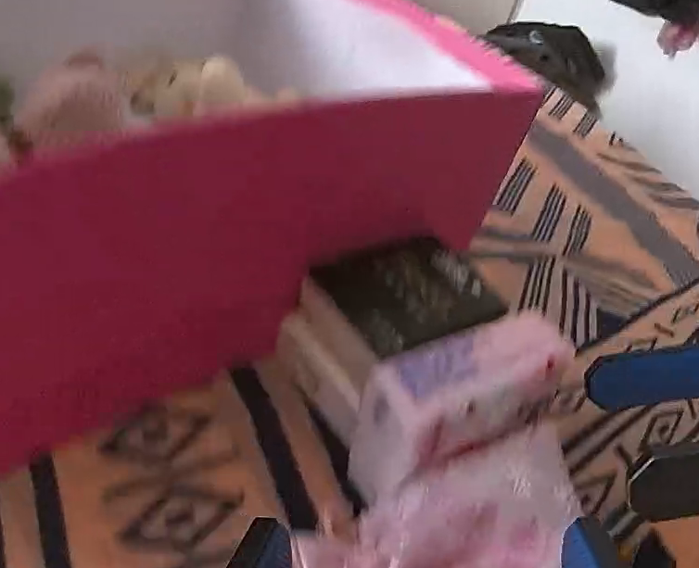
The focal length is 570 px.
I wonder if the point at x=409, y=136 is further away from the camera than the point at x=462, y=241. Return a boolean.
false

Tell me how far it is between the point at x=409, y=136 and the point at x=475, y=368. (in inches)
~3.0 inches

Is the point at x=220, y=527 nearer to the camera than the point at x=469, y=43, or the other way round?
the point at x=220, y=527

Could you estimate how far the point at x=95, y=82 is from the camera (inches)?
~8.8 inches

Depth-wise, the point at x=263, y=49 or the point at x=475, y=368: which comes first?
the point at x=475, y=368

